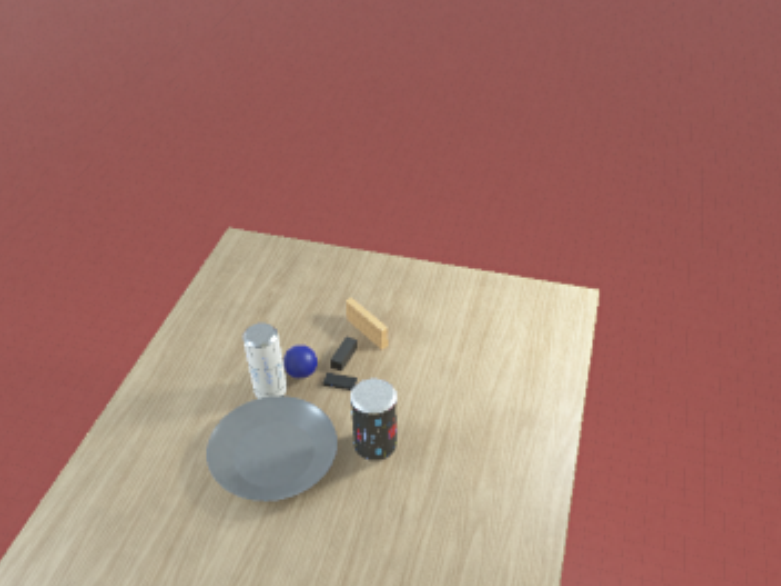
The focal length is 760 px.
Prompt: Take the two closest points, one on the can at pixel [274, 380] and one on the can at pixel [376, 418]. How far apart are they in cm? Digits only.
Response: 15

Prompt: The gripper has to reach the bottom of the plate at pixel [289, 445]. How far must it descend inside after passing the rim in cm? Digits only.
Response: 2

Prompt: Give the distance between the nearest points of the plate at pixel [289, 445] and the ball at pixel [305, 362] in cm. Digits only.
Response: 4

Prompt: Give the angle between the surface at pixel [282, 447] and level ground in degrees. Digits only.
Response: 0

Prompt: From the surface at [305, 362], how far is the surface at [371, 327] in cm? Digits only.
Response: 14

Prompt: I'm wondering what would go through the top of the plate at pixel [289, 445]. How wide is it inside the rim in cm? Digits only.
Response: 19

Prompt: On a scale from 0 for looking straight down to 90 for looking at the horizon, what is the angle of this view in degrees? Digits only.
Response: 48

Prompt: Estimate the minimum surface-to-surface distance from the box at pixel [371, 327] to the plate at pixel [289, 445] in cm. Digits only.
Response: 18

